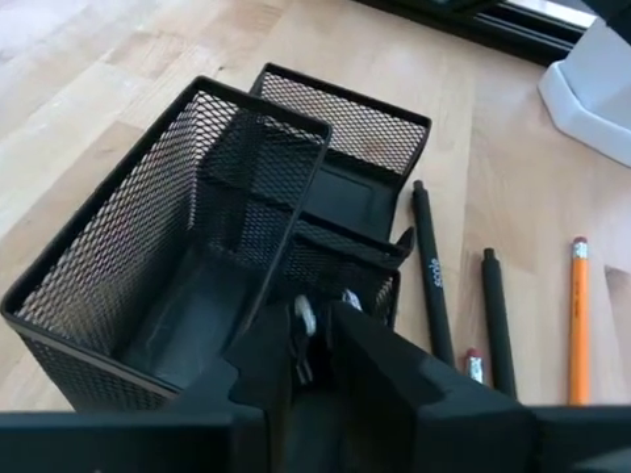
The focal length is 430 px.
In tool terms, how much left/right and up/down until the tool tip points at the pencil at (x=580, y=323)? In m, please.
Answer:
right: 0.164 m and down: 0.068 m
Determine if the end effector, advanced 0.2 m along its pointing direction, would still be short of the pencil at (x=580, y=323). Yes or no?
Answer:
no
